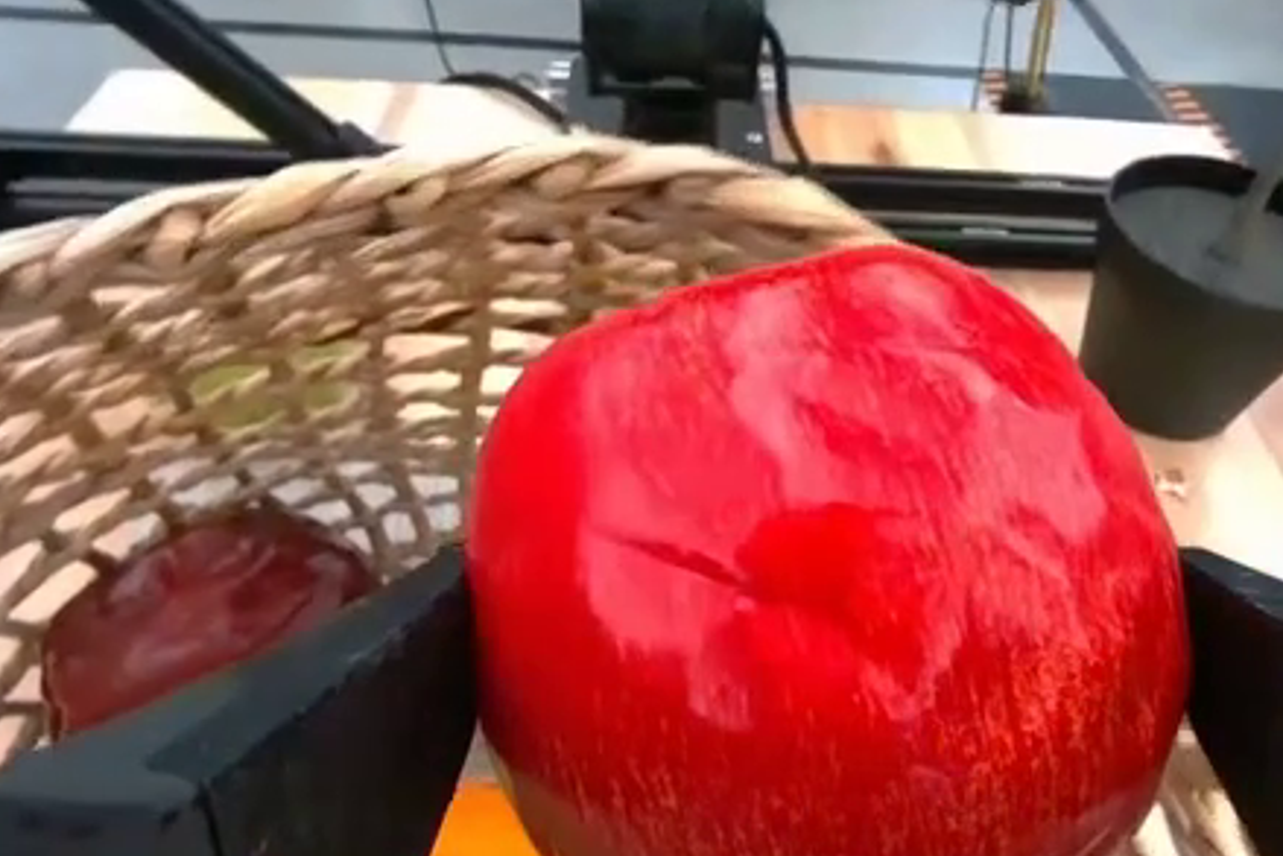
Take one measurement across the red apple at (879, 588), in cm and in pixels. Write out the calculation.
Physical size ≈ 7.0 cm
Opposite edges: (471, 588), (1182, 588)
Size in the image = 1182 − 471 = 711 px
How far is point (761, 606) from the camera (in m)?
0.081
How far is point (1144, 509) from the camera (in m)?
0.093
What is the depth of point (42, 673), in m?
0.261
